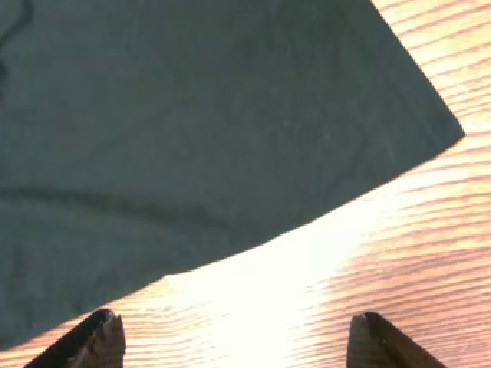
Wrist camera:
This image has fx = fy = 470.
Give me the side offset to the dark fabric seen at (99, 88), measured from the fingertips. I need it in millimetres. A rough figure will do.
left 97
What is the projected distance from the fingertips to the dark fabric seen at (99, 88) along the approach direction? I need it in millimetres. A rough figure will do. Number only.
249
